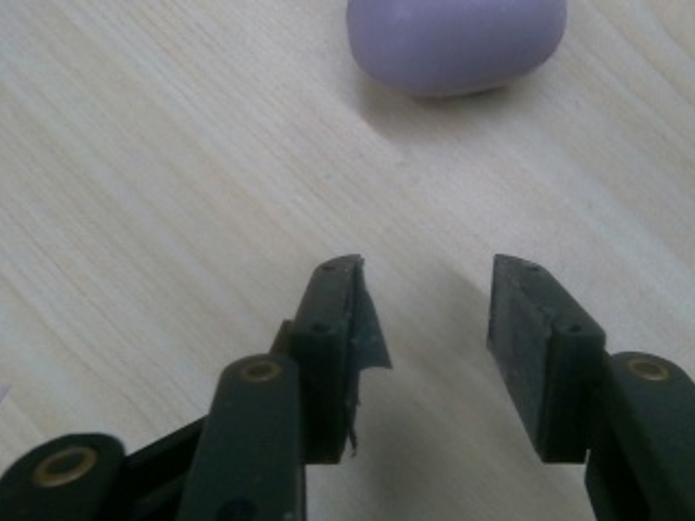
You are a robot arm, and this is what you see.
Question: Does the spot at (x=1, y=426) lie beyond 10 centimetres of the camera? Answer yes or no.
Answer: yes

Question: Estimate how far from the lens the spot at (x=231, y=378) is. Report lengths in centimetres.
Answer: 6.9

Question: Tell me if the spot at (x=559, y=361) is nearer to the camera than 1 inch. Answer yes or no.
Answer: no

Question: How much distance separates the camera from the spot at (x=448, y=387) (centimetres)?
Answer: 13.7

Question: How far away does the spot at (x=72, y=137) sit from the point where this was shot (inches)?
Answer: 5.9

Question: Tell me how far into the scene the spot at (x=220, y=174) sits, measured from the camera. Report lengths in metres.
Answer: 0.147

